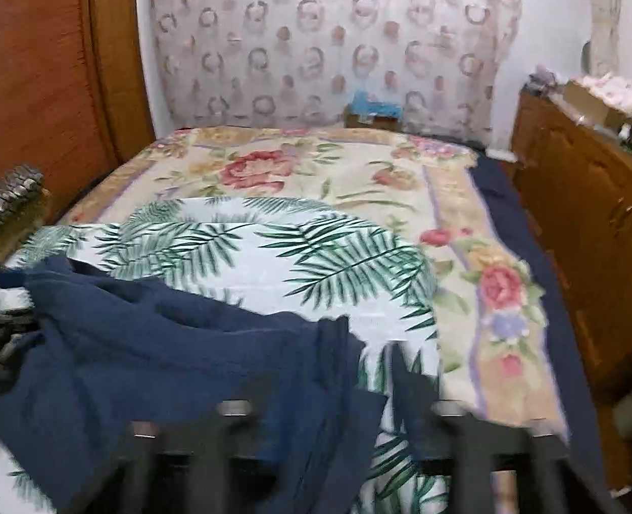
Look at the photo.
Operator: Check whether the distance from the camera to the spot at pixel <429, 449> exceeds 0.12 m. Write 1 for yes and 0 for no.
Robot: 0
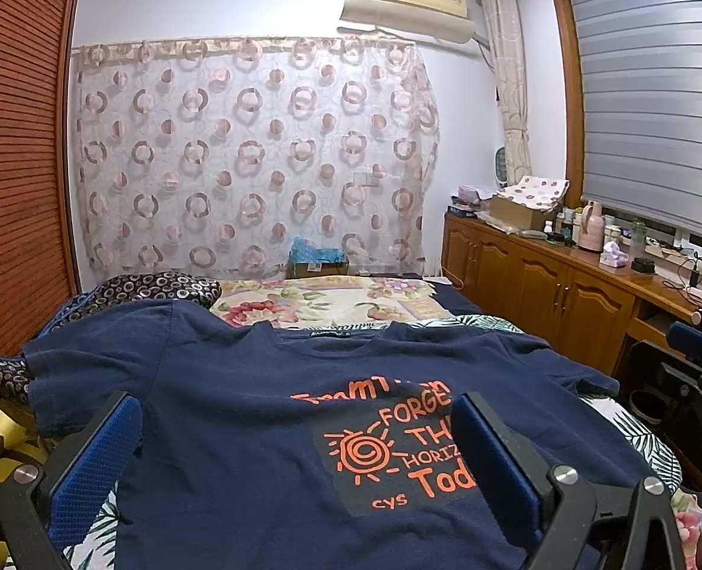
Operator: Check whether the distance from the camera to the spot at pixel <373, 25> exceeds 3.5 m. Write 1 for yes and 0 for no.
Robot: 0
